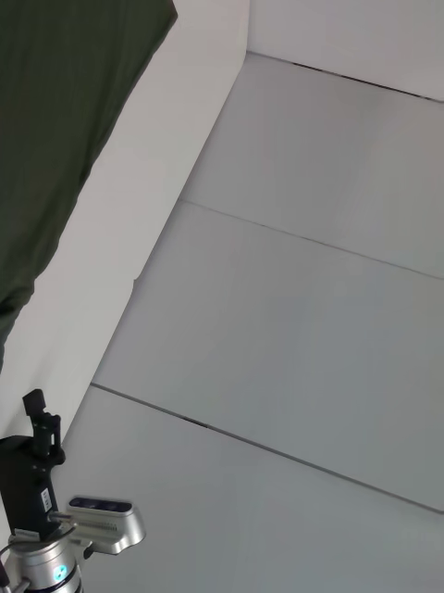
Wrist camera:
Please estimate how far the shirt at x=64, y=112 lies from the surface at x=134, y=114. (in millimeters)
183
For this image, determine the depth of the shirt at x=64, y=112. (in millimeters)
541
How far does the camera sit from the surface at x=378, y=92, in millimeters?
1097
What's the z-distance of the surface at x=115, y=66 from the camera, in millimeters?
612
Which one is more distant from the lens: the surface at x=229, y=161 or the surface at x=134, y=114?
surface at x=229, y=161
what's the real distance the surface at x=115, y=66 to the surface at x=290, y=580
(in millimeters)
690
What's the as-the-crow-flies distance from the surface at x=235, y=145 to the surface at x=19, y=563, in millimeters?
798
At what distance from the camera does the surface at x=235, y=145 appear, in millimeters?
1080
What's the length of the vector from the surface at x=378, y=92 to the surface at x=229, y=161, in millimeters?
321
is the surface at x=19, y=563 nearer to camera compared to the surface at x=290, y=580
Yes
